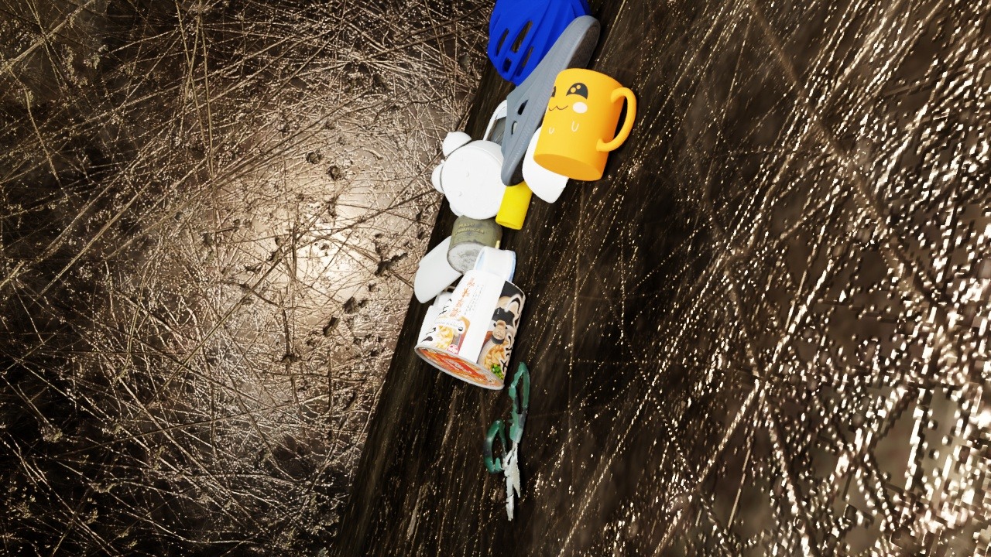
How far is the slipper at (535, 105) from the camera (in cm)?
101.7
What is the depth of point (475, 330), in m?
0.862
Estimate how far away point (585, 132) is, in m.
0.717
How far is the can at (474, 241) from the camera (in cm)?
124.9
